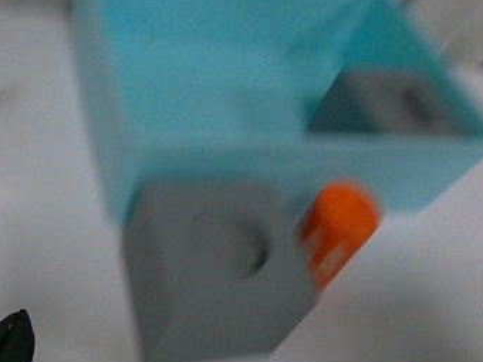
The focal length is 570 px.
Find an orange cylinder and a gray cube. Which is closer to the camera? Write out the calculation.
Orange cylinder: pixel (341, 219), depth ~ 36.7 cm
Gray cube: pixel (222, 288), depth ~ 31.6 cm
Comparison: 31.6 < 36.7
Closer: gray cube
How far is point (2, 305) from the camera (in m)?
0.36
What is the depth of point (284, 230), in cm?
35.4
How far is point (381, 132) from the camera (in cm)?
44.7
